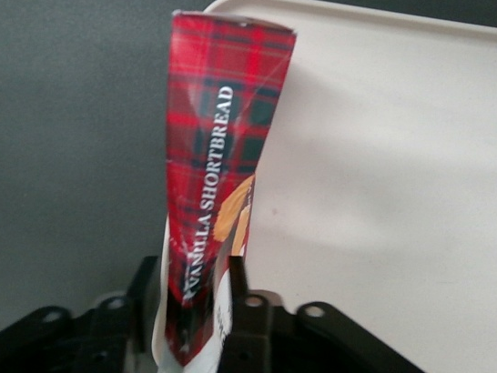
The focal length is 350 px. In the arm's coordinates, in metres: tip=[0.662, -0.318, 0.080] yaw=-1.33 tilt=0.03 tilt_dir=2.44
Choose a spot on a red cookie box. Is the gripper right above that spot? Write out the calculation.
Red cookie box: at (218, 164)
Spot straight below the gripper: (190, 272)
Gap right in the picture ≈ 0.014 m
Gap up in the picture ≈ 0.059 m
Picture right, in the arm's axes = (cos(yaw), sin(yaw)) = (cos(-1.33), sin(-1.33)) = (0.238, -0.971)
Picture up, in the arm's axes = (-sin(yaw), cos(yaw)) = (0.971, 0.238)
Move = gap right × picture right + gap up × picture up = 0.014 × (0.238, -0.971) + 0.059 × (0.971, 0.238) = (0.061, 0.000) m
Target = tip + move = (0.662, -0.318) + (0.061, 0.000) = (0.723, -0.318) m
Distance to move = √(0.061² + 0.000²) = 0.061 m
Lined up (within 0.02 m)? 0.061 ≥ 0.02, so no
